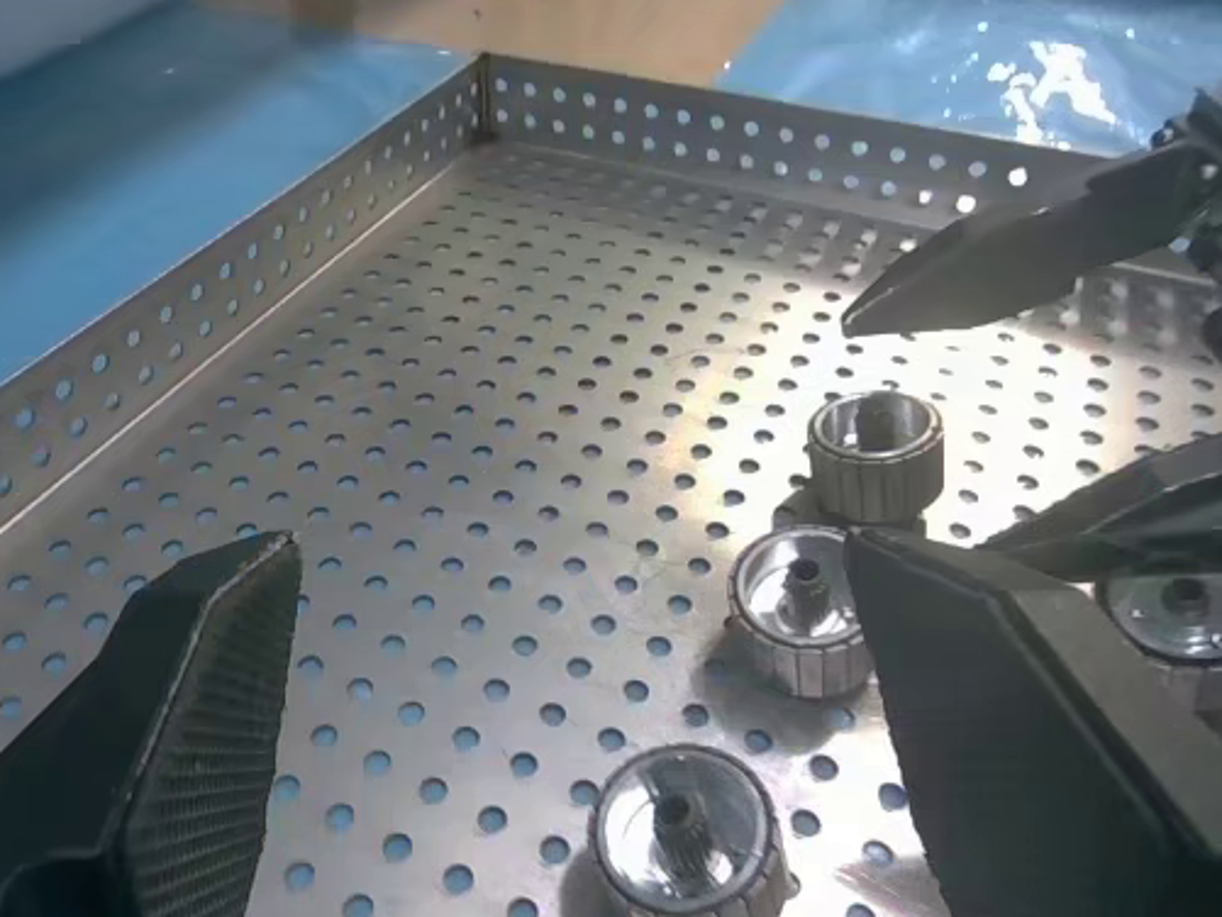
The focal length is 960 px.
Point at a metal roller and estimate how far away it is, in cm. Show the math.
Pixel: (874, 442)
Edge pixels: (811, 457), (942, 457)
Apparent size = 942 - 811 = 131 px
Real size ≈ 3.3 cm
Depth = focal length · real size / apparent size = 960 · 3.3 / 131 = 24.2 cm
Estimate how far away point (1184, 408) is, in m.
0.290
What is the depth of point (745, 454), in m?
0.289
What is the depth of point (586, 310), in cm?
35.2
